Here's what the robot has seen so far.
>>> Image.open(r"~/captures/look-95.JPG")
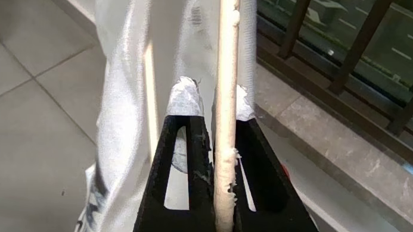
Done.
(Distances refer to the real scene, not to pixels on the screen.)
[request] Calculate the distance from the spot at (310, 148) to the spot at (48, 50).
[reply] 81.9 cm.
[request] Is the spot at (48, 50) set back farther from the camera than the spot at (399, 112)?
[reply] Yes.
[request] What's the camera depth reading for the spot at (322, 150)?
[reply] 73.5 cm.
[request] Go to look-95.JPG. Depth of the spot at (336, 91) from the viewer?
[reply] 76.6 cm.
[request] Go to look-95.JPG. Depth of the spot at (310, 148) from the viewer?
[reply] 74.9 cm.
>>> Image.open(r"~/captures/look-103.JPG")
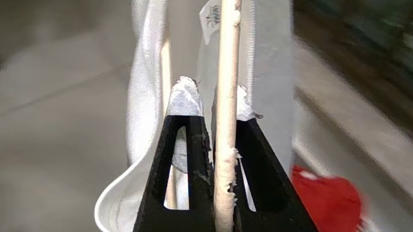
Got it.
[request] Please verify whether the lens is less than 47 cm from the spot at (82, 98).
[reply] No.
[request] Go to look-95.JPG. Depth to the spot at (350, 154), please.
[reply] 72.1 cm.
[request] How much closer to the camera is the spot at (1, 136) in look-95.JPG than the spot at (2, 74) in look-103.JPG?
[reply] 20.7 cm.
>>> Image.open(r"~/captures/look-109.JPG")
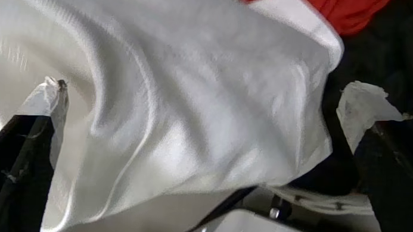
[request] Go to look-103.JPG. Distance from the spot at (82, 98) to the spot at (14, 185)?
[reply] 30.1 cm.
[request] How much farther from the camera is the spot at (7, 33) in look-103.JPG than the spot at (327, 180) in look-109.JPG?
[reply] 82.8 cm.
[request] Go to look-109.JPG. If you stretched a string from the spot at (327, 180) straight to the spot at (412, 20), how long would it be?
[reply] 19.5 cm.
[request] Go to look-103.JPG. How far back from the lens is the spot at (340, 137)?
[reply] 79.7 cm.
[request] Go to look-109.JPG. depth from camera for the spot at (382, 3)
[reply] 42.1 cm.
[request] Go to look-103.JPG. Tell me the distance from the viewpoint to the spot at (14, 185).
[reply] 96.1 cm.
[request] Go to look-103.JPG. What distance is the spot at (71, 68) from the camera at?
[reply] 117.2 cm.
